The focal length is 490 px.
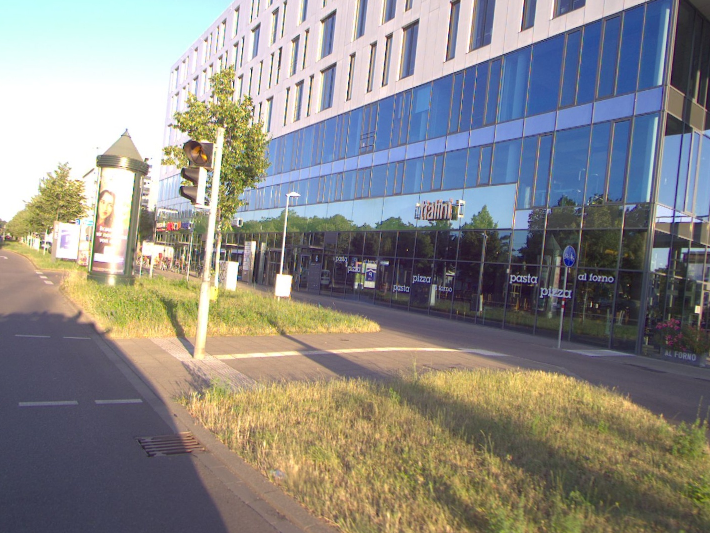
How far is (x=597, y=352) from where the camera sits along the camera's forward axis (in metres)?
15.2

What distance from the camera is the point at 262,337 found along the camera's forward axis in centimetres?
1026

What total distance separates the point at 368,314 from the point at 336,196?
10.5m

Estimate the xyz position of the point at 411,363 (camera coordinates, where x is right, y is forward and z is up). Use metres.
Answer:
(0.99, 8.63, -1.64)

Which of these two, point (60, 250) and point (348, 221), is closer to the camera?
point (348, 221)

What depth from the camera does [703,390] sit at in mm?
10067

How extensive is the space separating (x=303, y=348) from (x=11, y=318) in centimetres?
610

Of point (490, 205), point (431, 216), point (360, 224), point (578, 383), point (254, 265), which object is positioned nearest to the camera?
point (578, 383)

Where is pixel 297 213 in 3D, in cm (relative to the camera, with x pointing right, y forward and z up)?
(-388, 3305, 343)

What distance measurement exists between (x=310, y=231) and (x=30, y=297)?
18.8m

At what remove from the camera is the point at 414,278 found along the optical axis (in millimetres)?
23344

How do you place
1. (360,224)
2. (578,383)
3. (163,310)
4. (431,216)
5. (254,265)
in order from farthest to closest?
(254,265) → (360,224) → (431,216) → (163,310) → (578,383)

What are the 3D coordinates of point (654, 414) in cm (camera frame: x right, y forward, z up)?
(444, 742, -211)

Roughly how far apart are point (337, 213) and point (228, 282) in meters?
8.36

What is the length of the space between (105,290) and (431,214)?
13892mm

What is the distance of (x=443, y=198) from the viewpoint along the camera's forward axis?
22.3m

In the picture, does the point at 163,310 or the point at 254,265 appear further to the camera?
the point at 254,265

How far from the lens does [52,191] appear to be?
36.2 m

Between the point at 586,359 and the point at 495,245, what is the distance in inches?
1519

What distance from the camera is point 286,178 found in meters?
34.9

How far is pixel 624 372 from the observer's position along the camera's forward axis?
11.1 metres

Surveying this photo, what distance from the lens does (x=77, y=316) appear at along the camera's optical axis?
37.2ft

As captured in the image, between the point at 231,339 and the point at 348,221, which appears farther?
the point at 348,221
